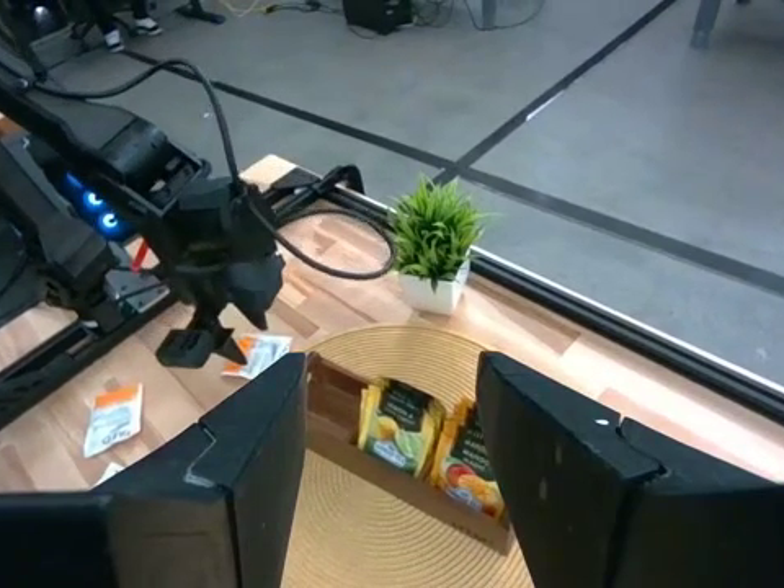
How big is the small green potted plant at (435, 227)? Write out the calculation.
Real size ≈ 14.9 cm
Edge pixels: (410, 303), (451, 181)
Size in pixels = √((451 − 410)² + (303 − 181)²) = 129 px
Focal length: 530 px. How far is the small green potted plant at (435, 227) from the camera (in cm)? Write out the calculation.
Distance = focal length × real size ÷ size in pixels = 530 × 14.9 ÷ 129 = 61.2 cm
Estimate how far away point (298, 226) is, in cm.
81.7
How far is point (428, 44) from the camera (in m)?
3.26
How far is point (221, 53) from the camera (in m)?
3.82
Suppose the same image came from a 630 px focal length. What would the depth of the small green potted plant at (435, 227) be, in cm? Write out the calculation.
Distance = focal length × real size ÷ size in pixels = 630 × 14.9 ÷ 129 = 72.8 cm
